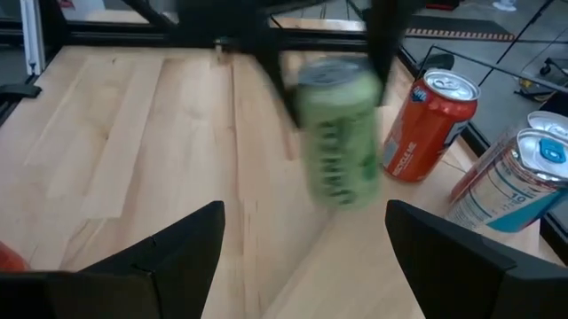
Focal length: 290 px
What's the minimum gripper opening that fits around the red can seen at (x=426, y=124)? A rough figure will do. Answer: 6 cm
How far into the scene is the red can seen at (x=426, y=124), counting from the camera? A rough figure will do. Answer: 29 cm
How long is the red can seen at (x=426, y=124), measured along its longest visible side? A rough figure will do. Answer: 13 cm
